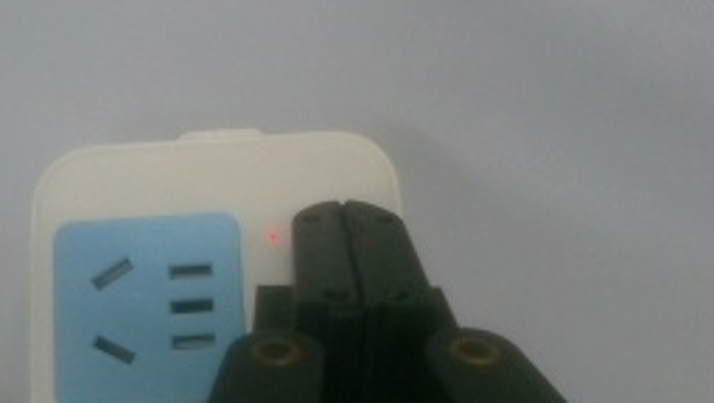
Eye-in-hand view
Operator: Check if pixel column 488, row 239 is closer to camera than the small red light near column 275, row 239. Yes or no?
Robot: No
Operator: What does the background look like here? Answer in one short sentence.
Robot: It is a plain, pale grey surface.
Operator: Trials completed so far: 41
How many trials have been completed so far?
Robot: 41 trials
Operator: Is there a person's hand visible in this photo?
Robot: No, there isn't one.
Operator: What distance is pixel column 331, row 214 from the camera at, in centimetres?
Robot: Approximately 11.2 centimetres
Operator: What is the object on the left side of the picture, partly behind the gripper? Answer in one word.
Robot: Socket
